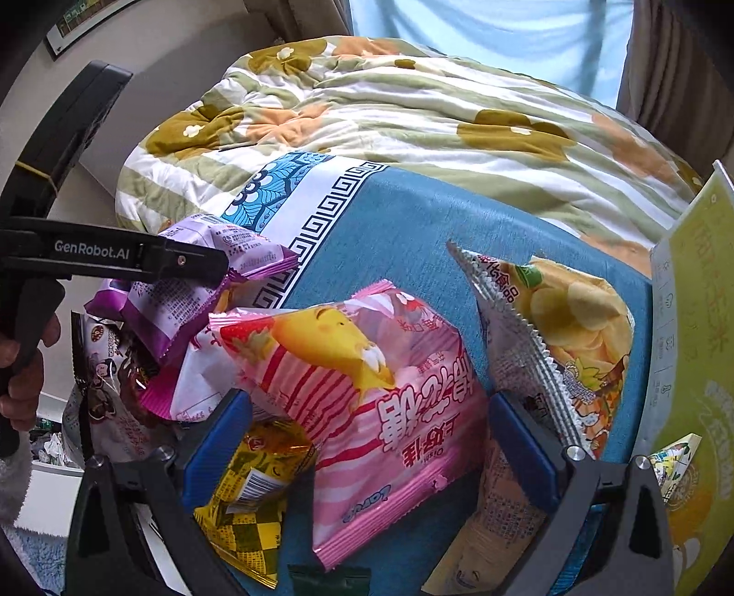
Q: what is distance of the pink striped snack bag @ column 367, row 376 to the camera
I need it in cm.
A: 9.1
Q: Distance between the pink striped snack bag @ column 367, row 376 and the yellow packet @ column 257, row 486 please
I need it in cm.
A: 9.4
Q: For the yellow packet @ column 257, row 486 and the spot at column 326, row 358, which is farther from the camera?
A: yellow packet @ column 257, row 486
